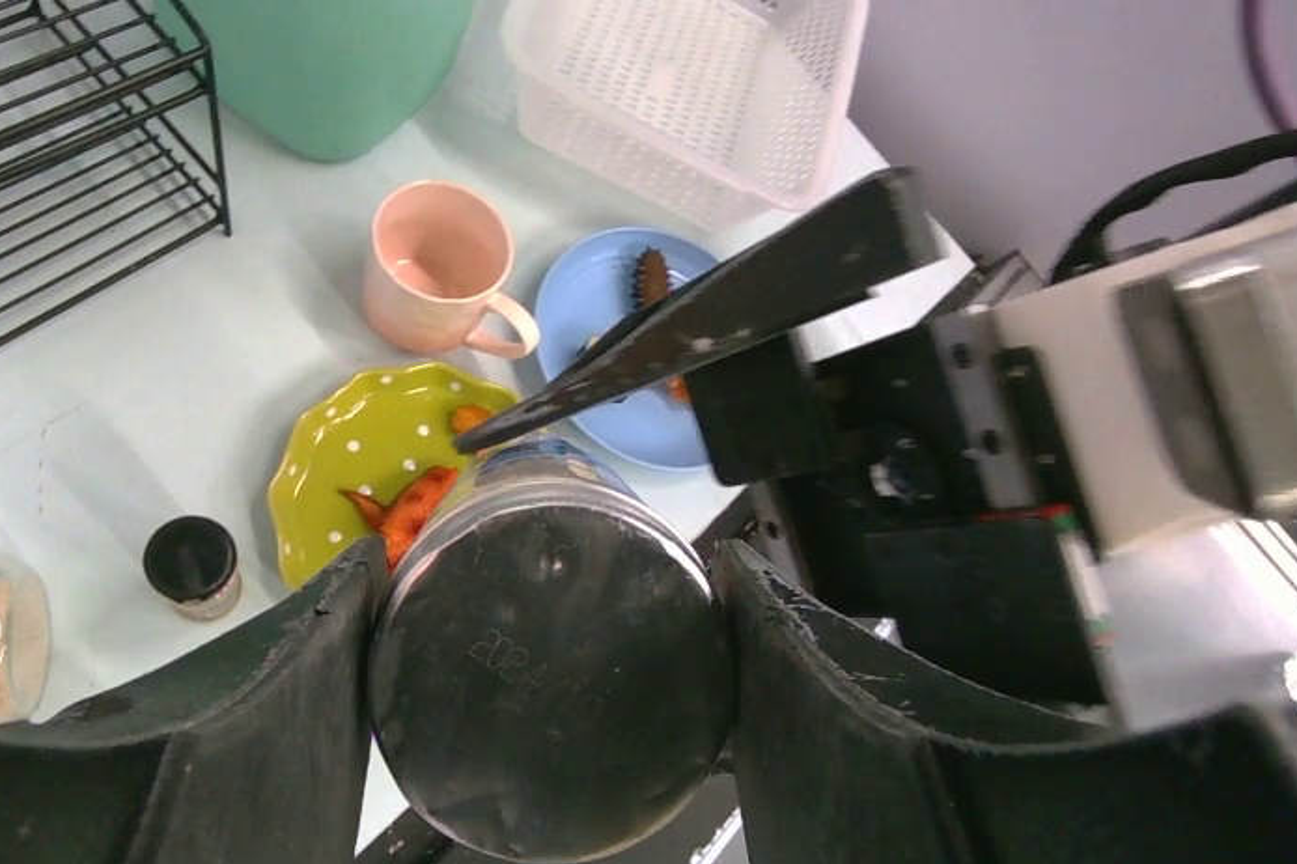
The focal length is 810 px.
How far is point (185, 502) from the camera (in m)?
0.482
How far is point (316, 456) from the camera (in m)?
0.505
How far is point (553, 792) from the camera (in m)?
0.113
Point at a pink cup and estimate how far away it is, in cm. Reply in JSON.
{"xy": [437, 265], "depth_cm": 57.3}
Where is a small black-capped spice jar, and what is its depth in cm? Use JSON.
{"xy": [191, 551], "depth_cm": 37.9}
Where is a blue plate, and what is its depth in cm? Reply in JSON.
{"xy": [646, 428], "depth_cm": 59.6}
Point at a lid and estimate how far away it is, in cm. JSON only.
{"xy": [553, 672], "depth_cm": 11.2}
